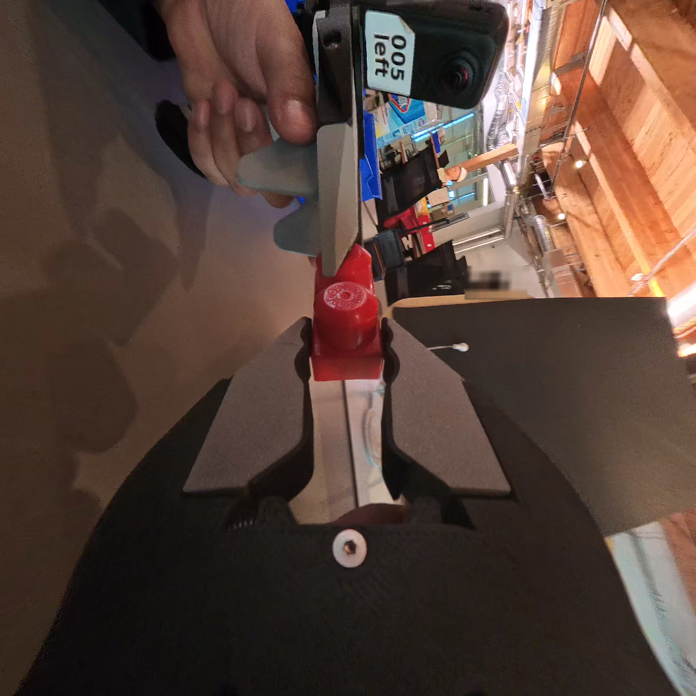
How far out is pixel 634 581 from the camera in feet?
13.734

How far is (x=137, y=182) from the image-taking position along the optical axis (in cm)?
17.5

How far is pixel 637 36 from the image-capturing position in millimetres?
2858

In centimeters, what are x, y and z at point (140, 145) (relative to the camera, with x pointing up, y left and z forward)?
(12.6, 12.9, 18.2)

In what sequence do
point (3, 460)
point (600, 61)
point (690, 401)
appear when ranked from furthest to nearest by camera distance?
point (600, 61), point (690, 401), point (3, 460)

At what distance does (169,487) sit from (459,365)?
0.332m

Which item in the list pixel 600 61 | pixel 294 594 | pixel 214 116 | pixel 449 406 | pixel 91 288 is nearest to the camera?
pixel 294 594

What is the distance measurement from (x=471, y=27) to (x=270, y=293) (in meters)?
0.223

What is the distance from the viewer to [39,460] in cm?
11.3

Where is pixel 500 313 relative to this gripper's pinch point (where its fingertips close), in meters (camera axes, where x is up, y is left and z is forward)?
(0.030, -0.196, 0.221)

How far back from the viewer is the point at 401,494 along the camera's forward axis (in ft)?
0.247

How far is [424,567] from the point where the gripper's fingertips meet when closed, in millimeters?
117

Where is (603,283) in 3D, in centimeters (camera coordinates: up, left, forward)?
(101.6, -401.4, 458.3)

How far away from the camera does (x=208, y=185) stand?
232mm

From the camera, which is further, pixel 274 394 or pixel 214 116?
pixel 214 116

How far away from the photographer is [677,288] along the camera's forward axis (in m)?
3.170

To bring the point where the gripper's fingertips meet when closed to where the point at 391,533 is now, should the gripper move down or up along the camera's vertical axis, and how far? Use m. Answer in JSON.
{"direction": "down", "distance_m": 0.047}

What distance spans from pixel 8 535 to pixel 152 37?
10.73 inches

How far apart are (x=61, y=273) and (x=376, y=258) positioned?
0.460 metres

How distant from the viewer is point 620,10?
301.0cm

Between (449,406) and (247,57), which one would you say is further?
(247,57)

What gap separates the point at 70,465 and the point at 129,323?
0.070 metres

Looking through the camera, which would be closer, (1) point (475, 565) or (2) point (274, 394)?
(1) point (475, 565)

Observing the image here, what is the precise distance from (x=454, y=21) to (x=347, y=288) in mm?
164

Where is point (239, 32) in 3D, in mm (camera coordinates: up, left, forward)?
(159, 55, 147)

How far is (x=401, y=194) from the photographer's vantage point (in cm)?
248.6

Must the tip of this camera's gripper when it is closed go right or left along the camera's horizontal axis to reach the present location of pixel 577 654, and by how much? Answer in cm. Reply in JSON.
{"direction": "right", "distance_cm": 3.1}
